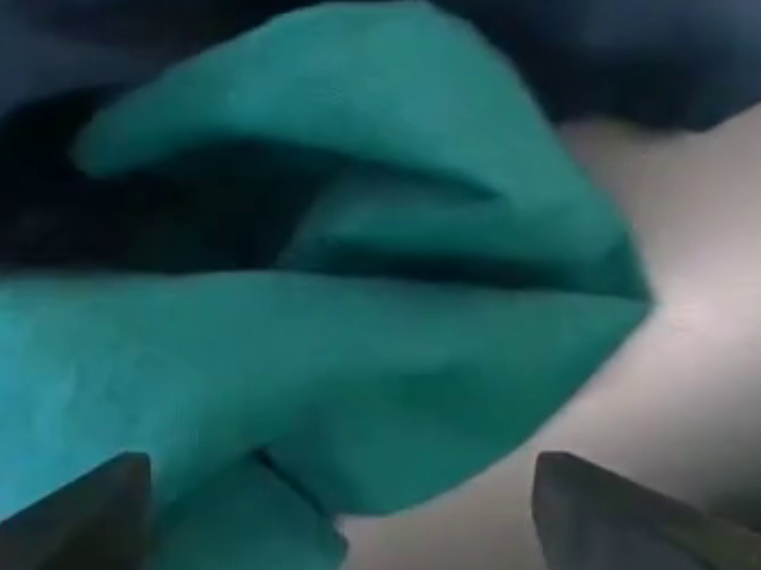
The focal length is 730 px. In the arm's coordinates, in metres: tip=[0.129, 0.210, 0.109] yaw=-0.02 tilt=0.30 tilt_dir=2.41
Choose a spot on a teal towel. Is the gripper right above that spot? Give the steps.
Teal towel: at (296, 370)
Where the gripper would land: (382, 403)
Offset right in the picture ≈ -0.015 m
Offset up in the picture ≈ 0.010 m
Picture right, in the arm's axes = (cos(yaw), sin(yaw)) = (cos(-0.02), sin(-0.02)) = (1.000, -0.020)
Picture up, in the arm's axes = (-sin(yaw), cos(yaw)) = (0.020, 1.000)
Move = offset right × picture right + offset up × picture up = -0.015 × (1.000, -0.020) + 0.010 × (0.020, 1.000) = (-0.015, 0.010) m
New position = tip + move = (0.129, 0.210) + (-0.015, 0.010) = (0.114, 0.220) m
Length of the move = √((-0.015)² + 0.010²) = 0.018 m
Lined up (within 0.02 m)? 0.018 < 0.02, so yes
